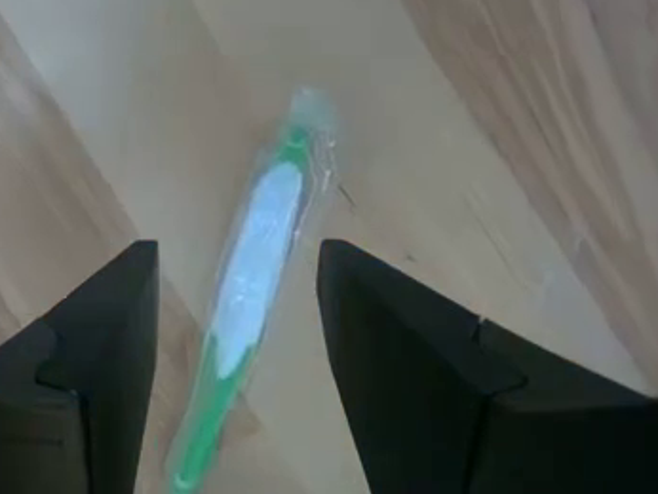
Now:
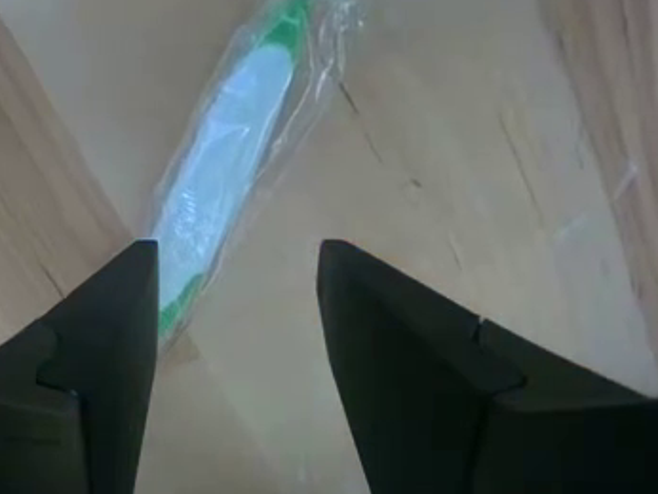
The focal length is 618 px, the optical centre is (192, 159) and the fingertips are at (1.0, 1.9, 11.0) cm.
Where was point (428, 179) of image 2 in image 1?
[419, 254]
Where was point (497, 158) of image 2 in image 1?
[471, 234]
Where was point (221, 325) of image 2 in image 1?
[278, 400]
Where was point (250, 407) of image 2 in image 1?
[308, 474]
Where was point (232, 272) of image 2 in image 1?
[278, 344]
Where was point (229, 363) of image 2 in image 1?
[286, 434]
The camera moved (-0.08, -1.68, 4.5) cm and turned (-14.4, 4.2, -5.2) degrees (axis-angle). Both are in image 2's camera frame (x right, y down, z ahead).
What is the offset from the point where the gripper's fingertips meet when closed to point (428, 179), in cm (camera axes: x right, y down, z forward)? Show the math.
Same point in image 1: (419, 254)
Lens distortion: small
Corrected for the turn = (419, 254) rotated by (14.4, -4.2, 5.2) degrees = (364, 115)
Parallax in x = 364 - 428 = -64 px
Pixels from centre = 364 - 192 = 172 px
Depth = (focal length * move right - pixels from centre * move ahead) / parallax = (618 * (-0.08) - 172 * 4.5) / (-64) = (-49.44 - 774) / (-64) = -823.44 / (-64) = 12.9 cm
Right of the camera = (x - centre x) * depth / focal length = (428 - 192) * 12.9 / 618 = 4.9 cm
Down from the camera = (y - centre y) * depth / focal length = (179 - 159) * 12.9 / 618 = 0.4 cm
Offset = (right, down, depth) - fingertips = (4.9, 0.4, 12.9) - (1.0, 1.9, 11.0) = (3.9, -1.5, 1.9) cm
Would the fingertips close on that exact spot? no
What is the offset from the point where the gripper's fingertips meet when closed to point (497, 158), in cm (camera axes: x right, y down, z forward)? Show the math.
Same point in image 1: (471, 234)
Lens distortion: small
Corrected for the turn = (471, 234) rotated by (14.4, -4.2, 5.2) degrees = (416, 100)
Parallax in x = 416 - 497 = -81 px
Pixels from centre = 416 - 192 = 224 px
Depth = (focal length * move right - pixels from centre * move ahead) / parallax = (618 * (-0.08) - 224 * 4.5) / (-81) = (-49.44 - 1008) / (-81) = -1057.44 / (-81) = 13.1 cm
Right of the camera = (x - centre x) * depth / focal length = (497 - 192) * 13.1 / 618 = 6.5 cm
Down from the camera = (y - centre y) * depth / focal length = (158 - 159) * 13.1 / 618 = 0.0 cm
Offset = (right, down, depth) - fingertips = (6.5, 0.0, 13.1) - (1.0, 1.9, 11.0) = (5.5, -1.9, 2.1) cm
Would the fingertips close on that exact spot? no
